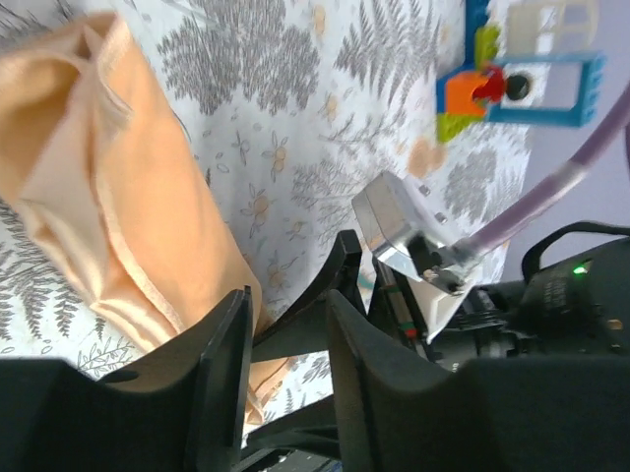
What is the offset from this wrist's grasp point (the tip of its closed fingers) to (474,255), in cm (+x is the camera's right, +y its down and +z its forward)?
(7.5, -1.2, 2.7)

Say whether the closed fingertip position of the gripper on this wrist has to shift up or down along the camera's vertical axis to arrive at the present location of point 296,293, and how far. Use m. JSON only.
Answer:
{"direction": "down", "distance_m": 0.025}

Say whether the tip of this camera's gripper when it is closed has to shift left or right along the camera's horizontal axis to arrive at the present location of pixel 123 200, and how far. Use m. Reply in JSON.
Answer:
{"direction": "left", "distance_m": 0.073}

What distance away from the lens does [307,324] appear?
0.279m

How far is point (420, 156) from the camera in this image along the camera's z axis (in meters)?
0.436

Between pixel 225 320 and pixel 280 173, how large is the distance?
7.55 inches

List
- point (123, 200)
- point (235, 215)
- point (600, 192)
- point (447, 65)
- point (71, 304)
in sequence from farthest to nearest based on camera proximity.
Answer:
point (600, 192) → point (447, 65) → point (235, 215) → point (71, 304) → point (123, 200)

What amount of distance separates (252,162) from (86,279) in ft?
0.421

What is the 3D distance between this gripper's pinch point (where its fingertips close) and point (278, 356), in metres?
0.164

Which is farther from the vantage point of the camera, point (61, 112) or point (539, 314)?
point (539, 314)

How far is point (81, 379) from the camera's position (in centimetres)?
4.0

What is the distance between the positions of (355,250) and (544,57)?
0.333 metres

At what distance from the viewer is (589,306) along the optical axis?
181mm

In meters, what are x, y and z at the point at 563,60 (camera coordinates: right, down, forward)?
(0.238, -0.169, 0.418)

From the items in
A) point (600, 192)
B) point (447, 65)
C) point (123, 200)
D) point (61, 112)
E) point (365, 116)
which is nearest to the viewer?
point (61, 112)

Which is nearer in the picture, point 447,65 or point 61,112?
point 61,112

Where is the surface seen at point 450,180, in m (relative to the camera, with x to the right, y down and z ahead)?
(0.157, -0.065, 0.502)

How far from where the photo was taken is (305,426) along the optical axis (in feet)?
0.764

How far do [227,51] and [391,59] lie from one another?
17.0cm

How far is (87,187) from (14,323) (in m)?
0.082

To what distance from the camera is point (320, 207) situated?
1.093 ft

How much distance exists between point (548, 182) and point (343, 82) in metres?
0.196

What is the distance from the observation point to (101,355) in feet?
0.726

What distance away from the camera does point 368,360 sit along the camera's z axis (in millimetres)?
83

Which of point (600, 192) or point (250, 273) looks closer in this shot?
point (250, 273)

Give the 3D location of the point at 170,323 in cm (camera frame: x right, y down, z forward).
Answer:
(-7.7, 4.6, 22.1)

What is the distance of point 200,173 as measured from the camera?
226 mm
